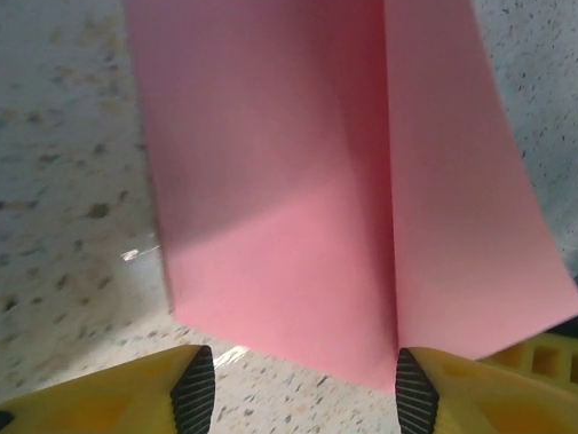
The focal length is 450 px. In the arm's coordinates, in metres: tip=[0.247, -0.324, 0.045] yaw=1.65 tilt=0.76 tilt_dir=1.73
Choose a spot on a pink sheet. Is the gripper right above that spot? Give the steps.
Pink sheet: pixel (256, 26)
Going straight down, the gripper lands at: (215, 298)
Offset right in the picture ≈ 0.016 m
Offset up in the picture ≈ 0.065 m
Picture right, in the arm's axes = (cos(yaw), sin(yaw)) = (cos(1.65), sin(1.65)) = (-0.079, 0.997)
Picture up, in the arm's axes = (-sin(yaw), cos(yaw)) = (-0.997, -0.079)
Move = offset right × picture right + offset up × picture up = 0.016 × (-0.079, 0.997) + 0.065 × (-0.997, -0.079) = (-0.066, 0.011) m
Target = tip + move = (0.247, -0.324) + (-0.066, 0.011) = (0.181, -0.313) m
Length of the move = √((-0.066)² + 0.011²) = 0.067 m
Lined up (within 0.02 m)? 0.067 ≥ 0.02, so no
